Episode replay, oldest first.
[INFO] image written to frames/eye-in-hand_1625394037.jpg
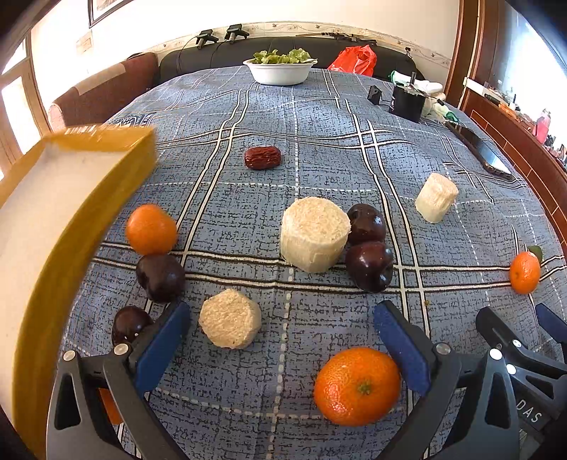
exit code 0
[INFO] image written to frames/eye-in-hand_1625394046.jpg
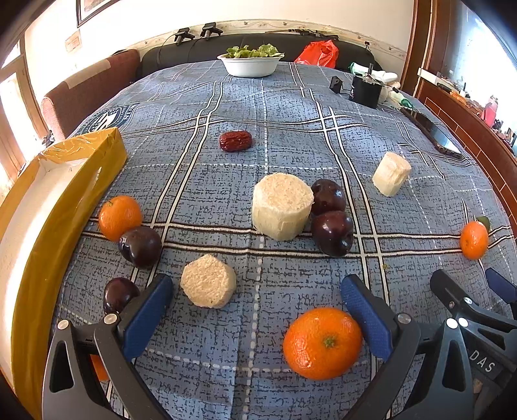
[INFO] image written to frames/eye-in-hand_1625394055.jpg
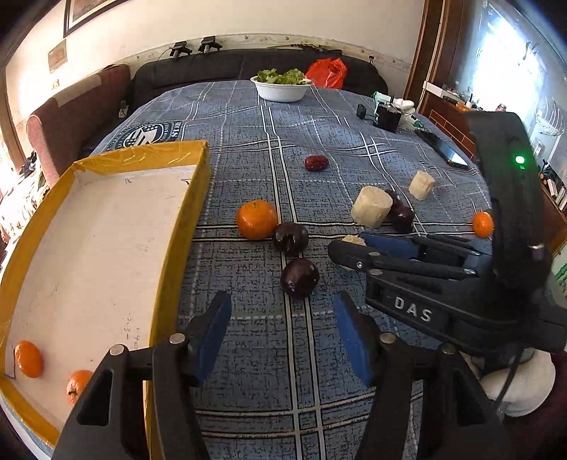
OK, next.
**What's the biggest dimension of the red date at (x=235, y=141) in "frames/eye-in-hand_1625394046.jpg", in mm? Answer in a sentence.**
It's 32 mm long.

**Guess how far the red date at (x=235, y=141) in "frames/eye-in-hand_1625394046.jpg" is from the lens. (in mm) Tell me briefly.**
Roughly 175 mm from the viewpoint.

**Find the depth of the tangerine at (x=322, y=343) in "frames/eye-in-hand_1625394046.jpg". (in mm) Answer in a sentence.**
Its depth is about 69 mm.

